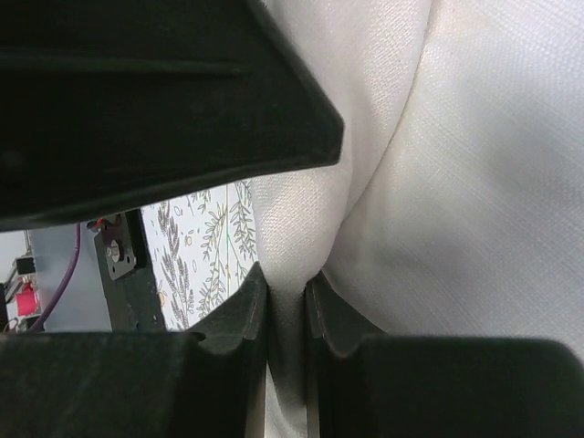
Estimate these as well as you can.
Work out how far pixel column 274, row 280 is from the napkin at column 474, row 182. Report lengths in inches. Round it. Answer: Approximately 3 inches.
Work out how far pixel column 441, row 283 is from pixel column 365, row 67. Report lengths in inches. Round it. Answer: Approximately 3 inches.
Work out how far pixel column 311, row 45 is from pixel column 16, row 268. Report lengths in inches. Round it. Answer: Approximately 29 inches.
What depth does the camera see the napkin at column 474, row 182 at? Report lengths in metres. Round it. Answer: Approximately 0.11 metres.
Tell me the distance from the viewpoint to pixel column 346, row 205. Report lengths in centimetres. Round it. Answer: Approximately 13 centimetres.
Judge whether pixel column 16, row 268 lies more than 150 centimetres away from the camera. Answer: No.
